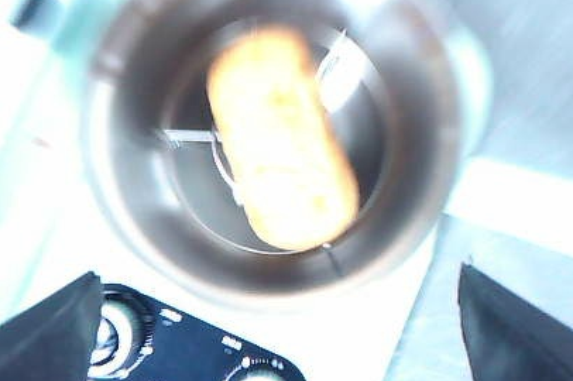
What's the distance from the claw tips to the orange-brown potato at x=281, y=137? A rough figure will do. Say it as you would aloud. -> thirteen centimetres
